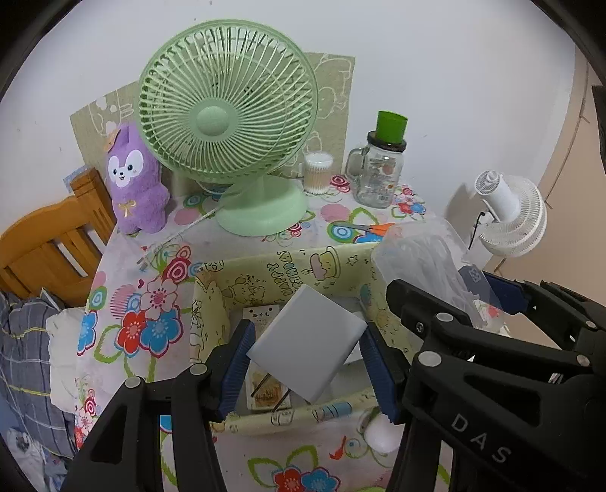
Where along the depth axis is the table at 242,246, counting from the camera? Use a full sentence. In this image, the depth of the table at 242,246 is roughly 37.3 cm.
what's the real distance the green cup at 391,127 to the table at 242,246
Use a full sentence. The real-world distance between the green cup at 391,127 and the table at 242,246 is approximately 32.2 cm.
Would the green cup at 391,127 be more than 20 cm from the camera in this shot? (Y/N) Y
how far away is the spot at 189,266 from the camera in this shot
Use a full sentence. The range from the camera to the spot at 189,266 is 34.3 cm.
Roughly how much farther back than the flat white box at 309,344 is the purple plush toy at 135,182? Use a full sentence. Measured from the camera, the purple plush toy at 135,182 sits behind the flat white box at 309,344 by 21.4 cm.
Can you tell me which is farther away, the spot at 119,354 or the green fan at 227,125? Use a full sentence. Looking at the spot at 119,354 and the green fan at 227,125, the one further back is the spot at 119,354.
